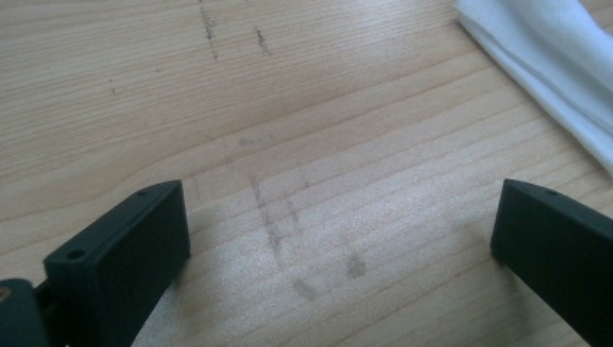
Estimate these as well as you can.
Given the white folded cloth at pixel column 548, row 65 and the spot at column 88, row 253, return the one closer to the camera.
It looks like the spot at column 88, row 253 is nearer.
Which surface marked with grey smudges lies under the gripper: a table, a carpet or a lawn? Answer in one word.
Table
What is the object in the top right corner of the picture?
It is a white folded cloth.
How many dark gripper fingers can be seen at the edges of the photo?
Two fingers
